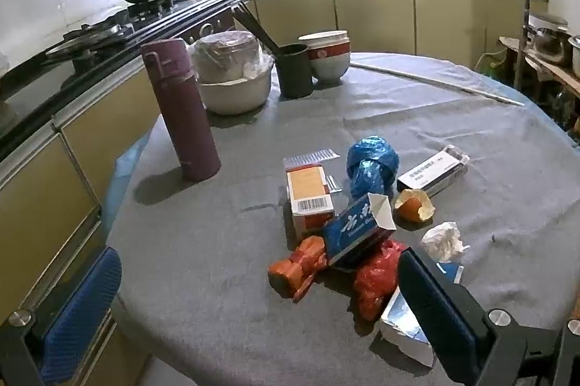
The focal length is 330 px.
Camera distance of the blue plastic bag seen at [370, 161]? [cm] Roughly 38.4 cm from the viewpoint.
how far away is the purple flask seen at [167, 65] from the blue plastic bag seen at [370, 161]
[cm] Estimated: 28.8 cm.
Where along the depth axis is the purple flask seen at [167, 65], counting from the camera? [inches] The depth is 16.1 in.
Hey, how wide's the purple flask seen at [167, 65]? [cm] 6.0 cm wide.
